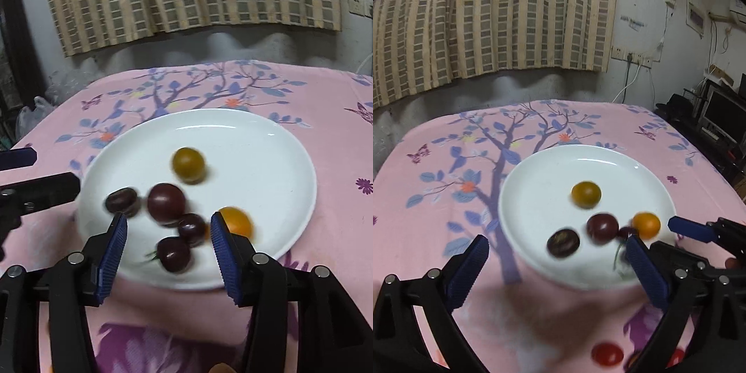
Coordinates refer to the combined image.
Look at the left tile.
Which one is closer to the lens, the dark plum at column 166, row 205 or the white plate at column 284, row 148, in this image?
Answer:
the dark plum
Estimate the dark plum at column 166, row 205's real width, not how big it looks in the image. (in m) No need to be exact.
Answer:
about 0.04 m
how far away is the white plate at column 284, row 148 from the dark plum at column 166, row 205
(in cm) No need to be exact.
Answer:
about 15 cm
